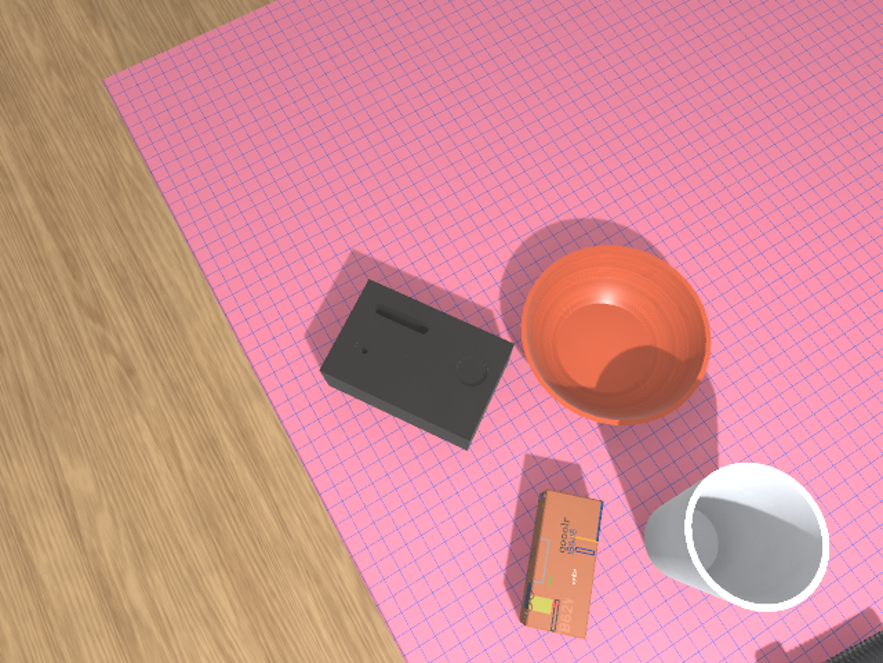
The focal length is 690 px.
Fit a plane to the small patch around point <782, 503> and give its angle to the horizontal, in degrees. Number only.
84

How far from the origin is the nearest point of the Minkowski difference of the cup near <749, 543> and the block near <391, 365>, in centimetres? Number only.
11

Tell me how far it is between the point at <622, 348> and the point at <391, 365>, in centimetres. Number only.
15

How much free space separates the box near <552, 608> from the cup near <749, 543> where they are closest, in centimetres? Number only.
3

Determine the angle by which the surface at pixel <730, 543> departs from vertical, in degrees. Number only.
6

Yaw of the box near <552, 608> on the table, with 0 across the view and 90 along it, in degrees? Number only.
78

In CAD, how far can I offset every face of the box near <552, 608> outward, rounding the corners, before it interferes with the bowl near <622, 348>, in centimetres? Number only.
4

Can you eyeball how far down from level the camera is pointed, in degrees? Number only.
72

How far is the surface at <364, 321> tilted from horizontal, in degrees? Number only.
0

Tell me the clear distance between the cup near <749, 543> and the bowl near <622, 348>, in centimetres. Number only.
4

